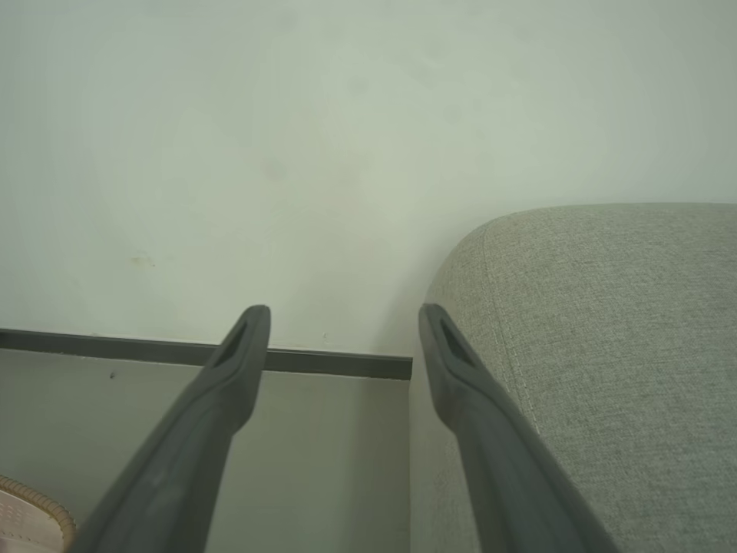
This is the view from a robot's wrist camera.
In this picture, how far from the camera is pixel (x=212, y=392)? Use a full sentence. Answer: The camera sees pixel (x=212, y=392) at a depth of 7.7 centimetres.
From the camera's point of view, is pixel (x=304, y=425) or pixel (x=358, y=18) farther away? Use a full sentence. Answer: Comparing pixel (x=304, y=425) and pixel (x=358, y=18), the more distant object is pixel (x=304, y=425).
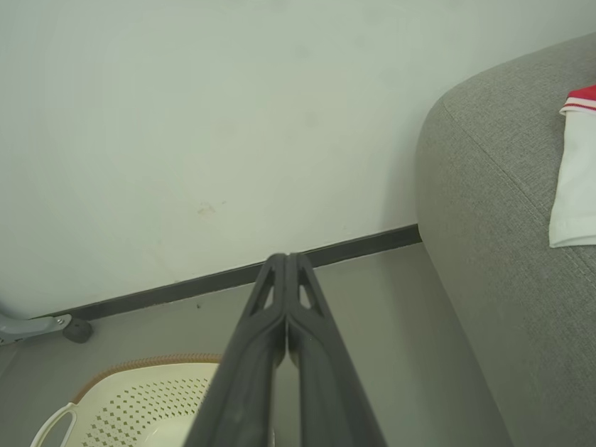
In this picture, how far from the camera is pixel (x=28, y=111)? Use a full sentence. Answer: The camera sees pixel (x=28, y=111) at a depth of 55.3 centimetres.
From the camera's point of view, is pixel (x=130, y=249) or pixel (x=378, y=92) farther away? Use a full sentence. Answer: Comparing pixel (x=130, y=249) and pixel (x=378, y=92), the more distant object is pixel (x=130, y=249).
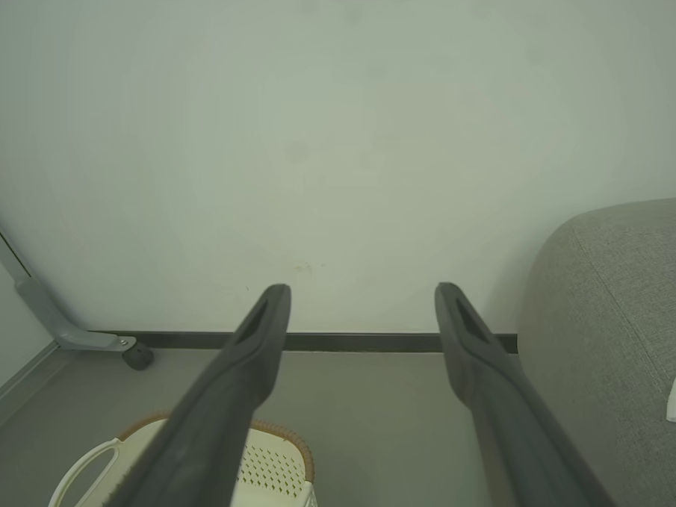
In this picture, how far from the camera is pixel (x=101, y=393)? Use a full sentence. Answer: The camera sees pixel (x=101, y=393) at a depth of 80.3 centimetres.
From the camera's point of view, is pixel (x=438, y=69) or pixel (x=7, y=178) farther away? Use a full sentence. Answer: Comparing pixel (x=438, y=69) and pixel (x=7, y=178), the more distant object is pixel (x=7, y=178).
